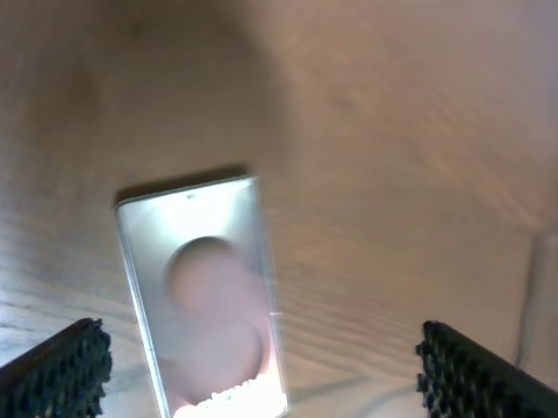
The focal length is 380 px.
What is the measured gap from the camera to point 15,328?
17.2 centimetres

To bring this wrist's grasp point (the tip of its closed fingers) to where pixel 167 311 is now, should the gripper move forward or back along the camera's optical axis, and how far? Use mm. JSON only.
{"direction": "forward", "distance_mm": 111}

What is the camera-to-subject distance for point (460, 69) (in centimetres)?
33.0

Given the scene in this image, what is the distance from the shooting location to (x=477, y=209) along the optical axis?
1.196ft

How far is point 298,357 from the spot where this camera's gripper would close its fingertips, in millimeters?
184

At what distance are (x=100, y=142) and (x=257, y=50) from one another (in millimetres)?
105

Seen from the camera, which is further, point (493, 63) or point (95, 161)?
point (493, 63)

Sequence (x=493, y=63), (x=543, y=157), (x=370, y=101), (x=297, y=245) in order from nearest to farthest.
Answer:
(x=297, y=245) → (x=370, y=101) → (x=493, y=63) → (x=543, y=157)

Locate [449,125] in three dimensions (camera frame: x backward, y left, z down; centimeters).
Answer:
(-32.9, -14.7, -7.2)

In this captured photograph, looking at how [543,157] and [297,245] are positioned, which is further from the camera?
[543,157]

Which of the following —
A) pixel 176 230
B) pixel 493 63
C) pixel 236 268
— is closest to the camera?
pixel 176 230

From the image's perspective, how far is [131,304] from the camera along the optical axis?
199mm

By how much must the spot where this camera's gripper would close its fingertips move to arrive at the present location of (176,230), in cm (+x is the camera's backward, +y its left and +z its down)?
(-10.6, 5.3, -2.2)

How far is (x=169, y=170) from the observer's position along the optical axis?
203 mm

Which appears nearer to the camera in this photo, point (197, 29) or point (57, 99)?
point (57, 99)

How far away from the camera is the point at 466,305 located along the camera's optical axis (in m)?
0.37

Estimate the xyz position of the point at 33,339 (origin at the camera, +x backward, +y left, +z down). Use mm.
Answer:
(-176, 117, 62)

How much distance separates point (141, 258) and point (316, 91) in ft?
0.50

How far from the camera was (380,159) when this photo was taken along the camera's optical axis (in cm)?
28.9

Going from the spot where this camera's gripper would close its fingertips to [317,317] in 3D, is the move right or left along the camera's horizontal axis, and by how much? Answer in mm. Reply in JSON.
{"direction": "right", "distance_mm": 30}

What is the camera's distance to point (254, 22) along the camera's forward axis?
221mm

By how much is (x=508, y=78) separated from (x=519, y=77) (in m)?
0.02

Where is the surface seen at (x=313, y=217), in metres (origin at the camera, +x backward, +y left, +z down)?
(-0.259, -0.023, 0.006)

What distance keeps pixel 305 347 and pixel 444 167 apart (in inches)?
7.66

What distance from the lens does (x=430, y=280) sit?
0.34m

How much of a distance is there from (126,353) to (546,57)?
0.49m

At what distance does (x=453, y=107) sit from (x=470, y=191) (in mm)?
81
